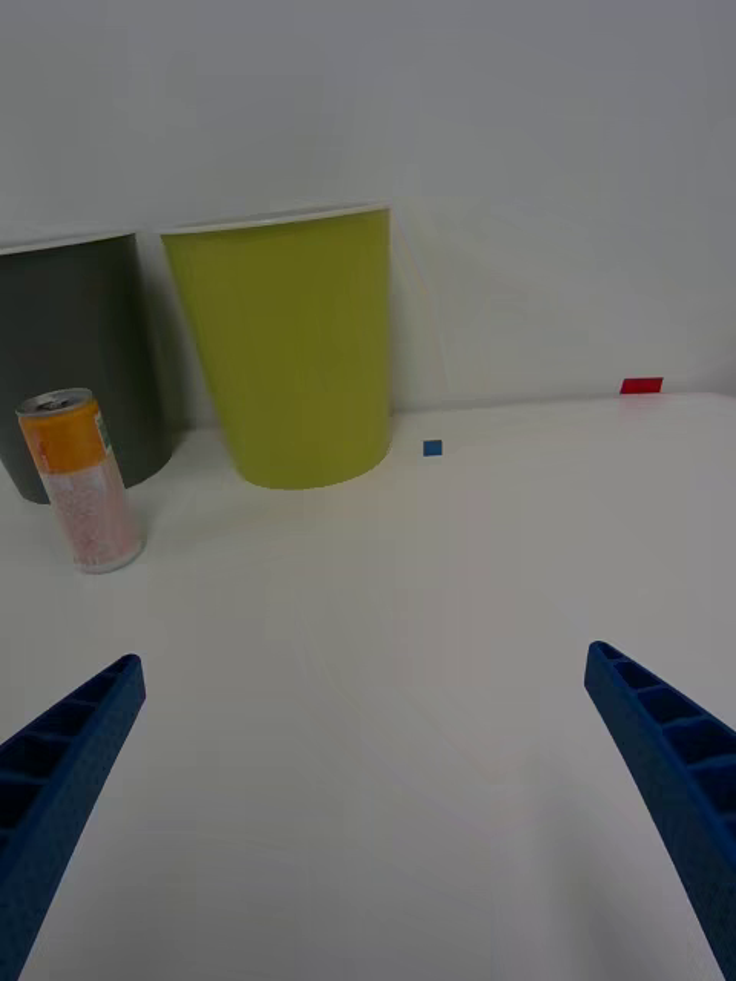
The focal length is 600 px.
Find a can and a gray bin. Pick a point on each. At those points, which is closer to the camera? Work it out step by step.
Can: pixel (68, 440), depth ≈ 41.0 cm
Gray bin: pixel (72, 314), depth ≈ 49.8 cm
Depths: 41.0 < 49.8
Closer: can
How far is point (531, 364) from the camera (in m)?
0.68
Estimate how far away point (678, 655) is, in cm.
33.3
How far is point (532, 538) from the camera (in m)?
0.45
